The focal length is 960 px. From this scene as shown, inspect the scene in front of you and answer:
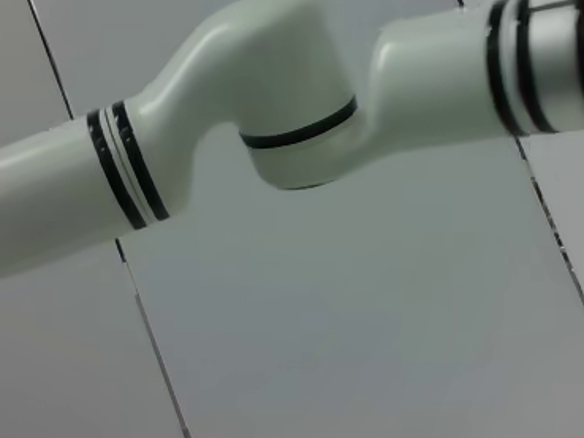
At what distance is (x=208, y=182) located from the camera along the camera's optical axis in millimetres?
862

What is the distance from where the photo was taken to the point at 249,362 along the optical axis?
2.753 feet

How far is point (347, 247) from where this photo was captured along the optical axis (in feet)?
2.88

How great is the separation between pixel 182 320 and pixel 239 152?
6.33 inches

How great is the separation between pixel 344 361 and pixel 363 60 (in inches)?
11.29

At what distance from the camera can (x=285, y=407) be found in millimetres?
839

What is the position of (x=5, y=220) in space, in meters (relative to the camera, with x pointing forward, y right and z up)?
(0.433, -0.128, -0.001)

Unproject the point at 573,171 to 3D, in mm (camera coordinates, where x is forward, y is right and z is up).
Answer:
(888, 262, 44)

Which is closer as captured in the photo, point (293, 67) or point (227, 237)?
point (293, 67)

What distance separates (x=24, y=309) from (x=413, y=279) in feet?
1.13

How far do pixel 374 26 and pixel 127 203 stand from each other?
1.783 feet

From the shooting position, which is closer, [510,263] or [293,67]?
[293,67]

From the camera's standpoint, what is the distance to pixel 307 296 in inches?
33.94

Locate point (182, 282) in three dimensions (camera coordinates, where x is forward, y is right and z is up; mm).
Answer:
(840, -95, -55)

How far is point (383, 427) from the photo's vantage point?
2.802ft

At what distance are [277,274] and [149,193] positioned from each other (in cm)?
43.0

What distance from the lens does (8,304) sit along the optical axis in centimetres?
80.5

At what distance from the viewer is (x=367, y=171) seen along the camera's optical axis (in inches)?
35.34

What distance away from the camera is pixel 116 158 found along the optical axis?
431 millimetres

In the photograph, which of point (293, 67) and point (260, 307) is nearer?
point (293, 67)

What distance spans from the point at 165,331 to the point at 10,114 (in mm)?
231
